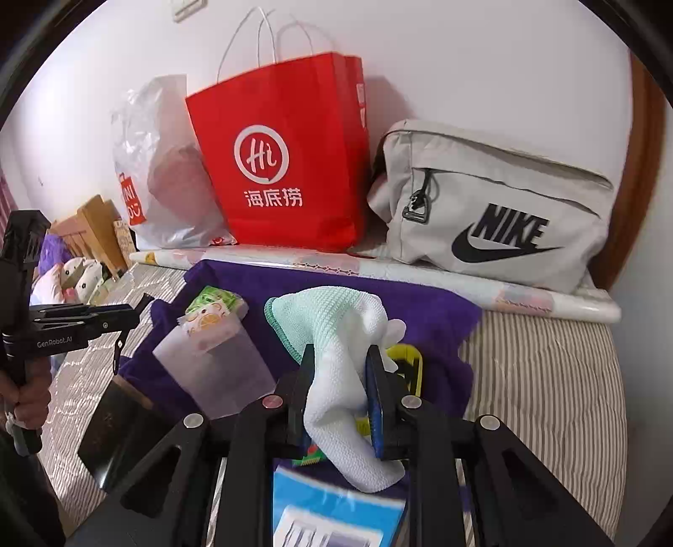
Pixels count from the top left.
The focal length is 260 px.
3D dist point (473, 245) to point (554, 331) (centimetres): 15.9
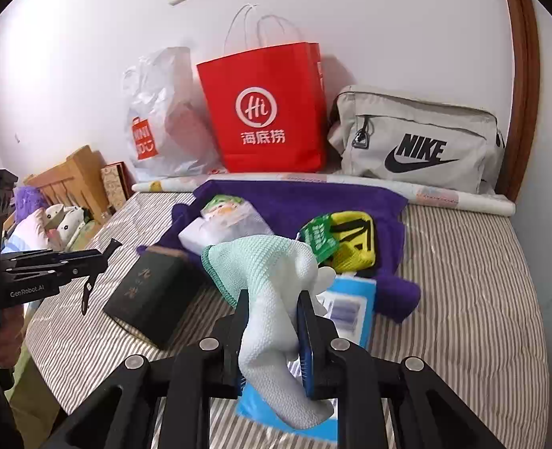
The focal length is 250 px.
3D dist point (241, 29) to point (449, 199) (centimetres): 56.8
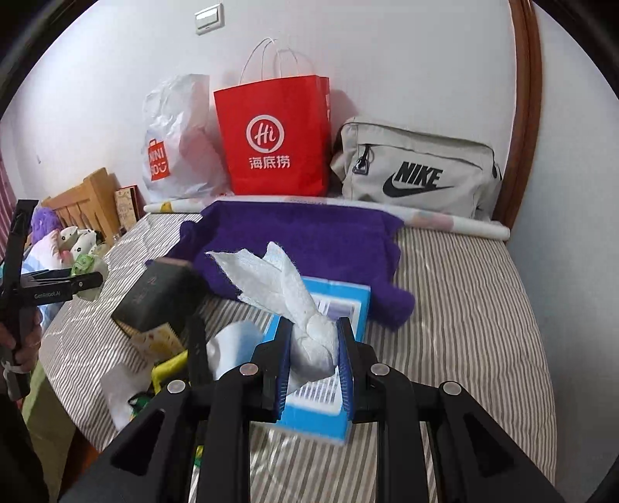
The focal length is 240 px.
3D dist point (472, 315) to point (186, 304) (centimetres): 39.2
